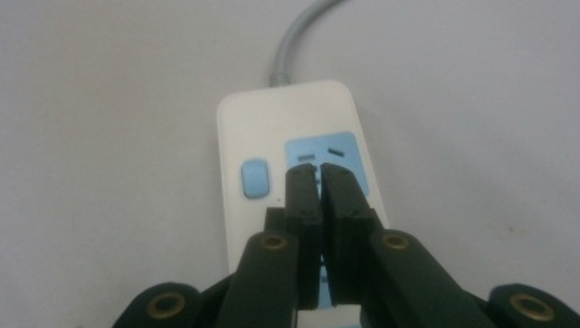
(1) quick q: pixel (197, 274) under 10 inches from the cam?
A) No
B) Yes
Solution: B
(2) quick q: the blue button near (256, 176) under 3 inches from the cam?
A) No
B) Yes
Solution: A
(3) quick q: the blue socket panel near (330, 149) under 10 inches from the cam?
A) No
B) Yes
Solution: B
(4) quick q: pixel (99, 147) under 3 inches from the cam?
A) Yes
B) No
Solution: B
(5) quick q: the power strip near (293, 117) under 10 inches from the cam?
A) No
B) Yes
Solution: B
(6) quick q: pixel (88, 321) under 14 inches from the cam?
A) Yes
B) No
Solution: A
